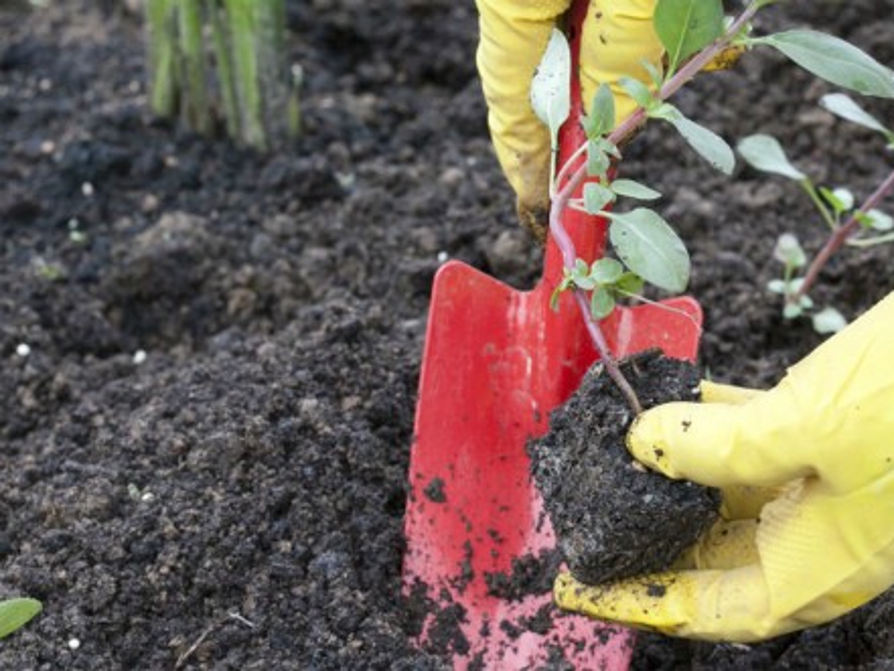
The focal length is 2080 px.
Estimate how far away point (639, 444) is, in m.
0.66
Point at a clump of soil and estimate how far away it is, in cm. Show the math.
Position in the image: (613, 481)
Endpoints: (619, 578), (621, 363)
Size in the image = sqrt((621 - 619)^2 + (578 - 363)^2) = 215 px
Actual size ≈ 6.9 cm
Depth = focal length * actual size / size in the image = 2080 * 6.9 / 215 = 66.8 cm
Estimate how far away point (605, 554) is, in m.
0.67
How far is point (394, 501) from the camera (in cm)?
78.0
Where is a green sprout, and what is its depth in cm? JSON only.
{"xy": [866, 213], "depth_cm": 82.5}
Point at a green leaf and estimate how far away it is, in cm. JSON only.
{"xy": [834, 61], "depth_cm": 63.9}
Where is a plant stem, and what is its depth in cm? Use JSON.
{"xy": [860, 213], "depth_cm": 81.7}
